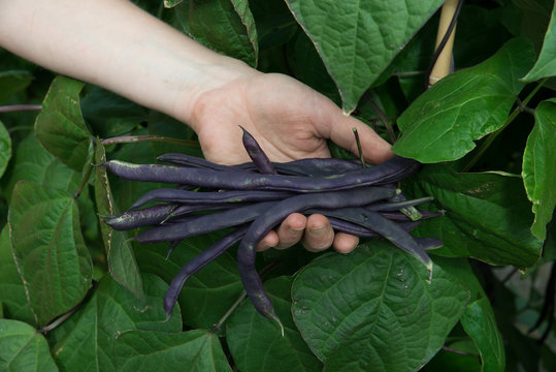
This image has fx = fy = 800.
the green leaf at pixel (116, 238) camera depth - 44.2 centimeters
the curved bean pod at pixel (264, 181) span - 15.5 centimeters
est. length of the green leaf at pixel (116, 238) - 9.0 centimeters
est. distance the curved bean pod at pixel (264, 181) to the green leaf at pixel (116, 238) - 9.7 centimeters
